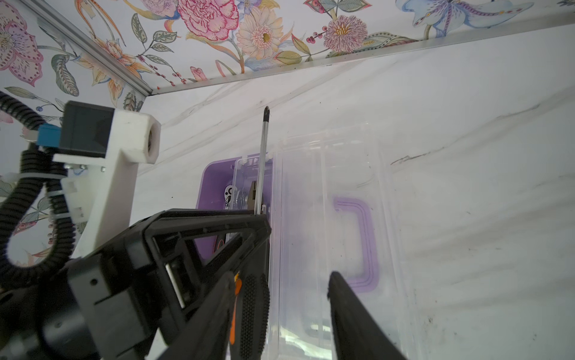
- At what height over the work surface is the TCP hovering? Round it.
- 25 cm.
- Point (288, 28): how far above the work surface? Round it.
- 7 cm.
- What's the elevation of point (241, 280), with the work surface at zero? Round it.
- 20 cm.
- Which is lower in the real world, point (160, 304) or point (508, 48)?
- Point (508, 48).
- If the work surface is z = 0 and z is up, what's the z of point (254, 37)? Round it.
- 7 cm.
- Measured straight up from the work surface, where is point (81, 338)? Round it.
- 26 cm.
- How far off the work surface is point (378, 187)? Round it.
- 0 cm.
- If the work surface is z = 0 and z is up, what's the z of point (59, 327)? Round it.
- 27 cm.
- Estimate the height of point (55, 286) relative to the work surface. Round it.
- 27 cm.
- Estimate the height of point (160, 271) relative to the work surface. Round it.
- 25 cm.
